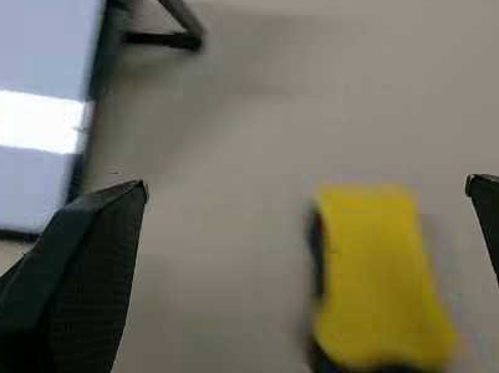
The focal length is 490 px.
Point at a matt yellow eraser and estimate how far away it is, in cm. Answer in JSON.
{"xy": [377, 277], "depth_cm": 15.6}
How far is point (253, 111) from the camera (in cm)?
22.6
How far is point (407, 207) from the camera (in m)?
0.177
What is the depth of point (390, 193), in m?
0.183
